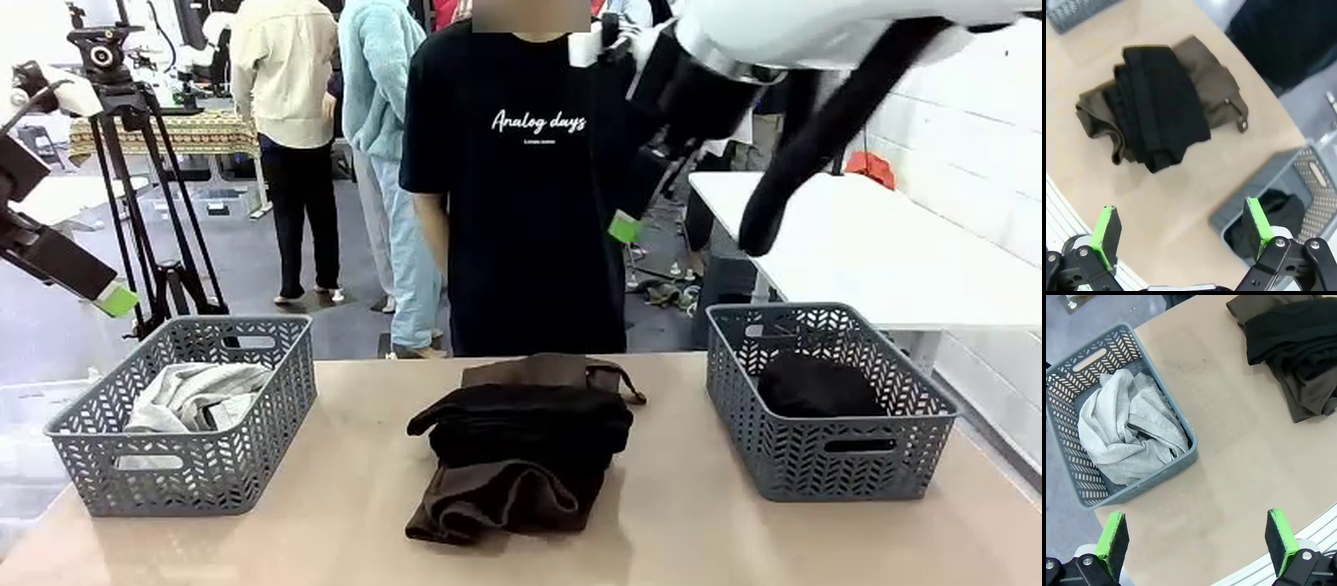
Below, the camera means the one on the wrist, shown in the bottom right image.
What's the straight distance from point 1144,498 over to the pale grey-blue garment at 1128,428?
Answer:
approx. 14.7 cm
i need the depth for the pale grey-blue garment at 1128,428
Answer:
approx. 47.5 cm
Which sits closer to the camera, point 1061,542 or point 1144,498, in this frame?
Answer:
point 1144,498
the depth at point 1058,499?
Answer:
approx. 148.8 cm
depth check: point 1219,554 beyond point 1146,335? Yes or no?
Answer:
no
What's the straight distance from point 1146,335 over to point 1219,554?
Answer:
approx. 53.1 cm
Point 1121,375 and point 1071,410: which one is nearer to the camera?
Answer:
point 1121,375
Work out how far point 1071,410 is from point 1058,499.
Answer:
approx. 119.1 cm
